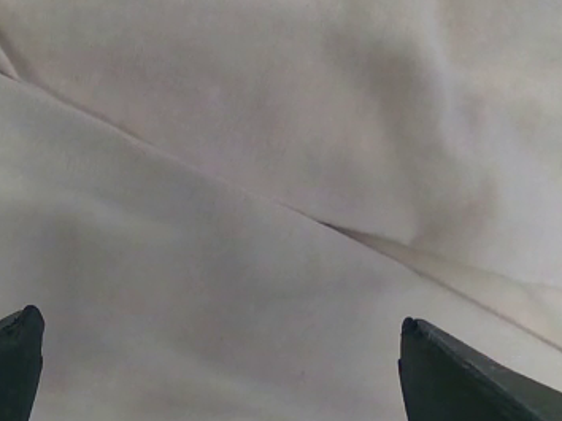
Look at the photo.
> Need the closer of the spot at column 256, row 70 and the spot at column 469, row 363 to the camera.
The spot at column 469, row 363.
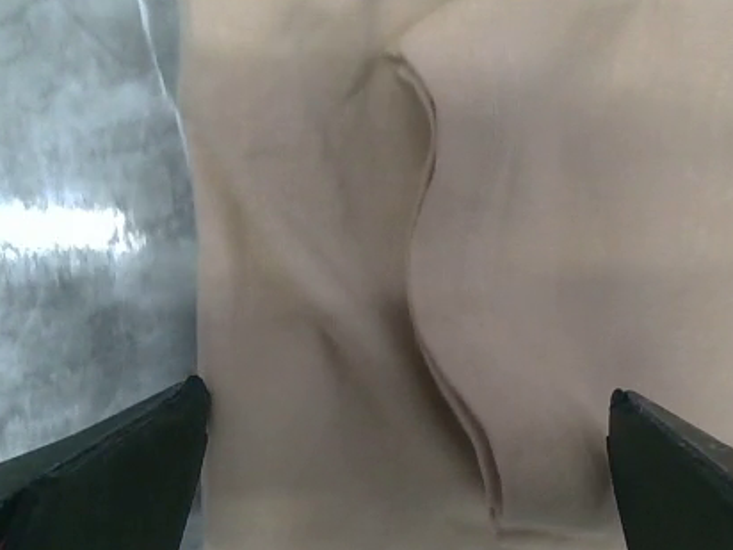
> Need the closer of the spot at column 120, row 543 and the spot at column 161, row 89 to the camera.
The spot at column 120, row 543.
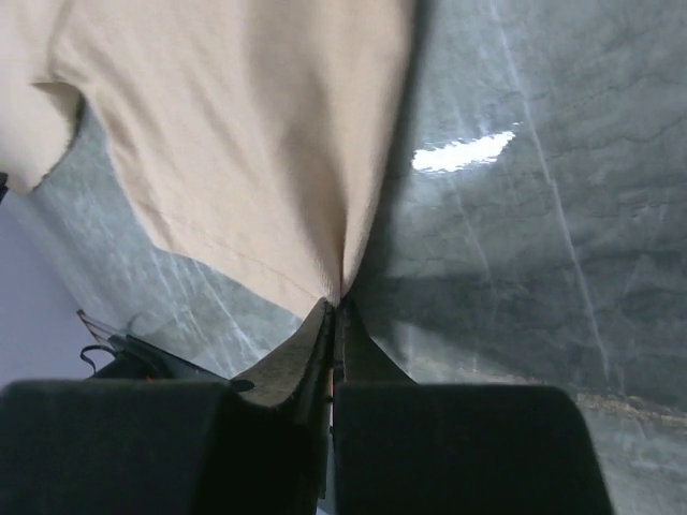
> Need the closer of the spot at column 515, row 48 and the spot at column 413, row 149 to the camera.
The spot at column 515, row 48.
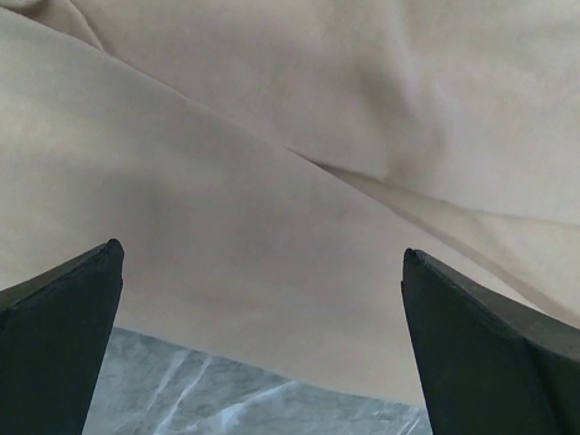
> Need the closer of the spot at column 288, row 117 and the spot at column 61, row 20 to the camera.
The spot at column 61, row 20.
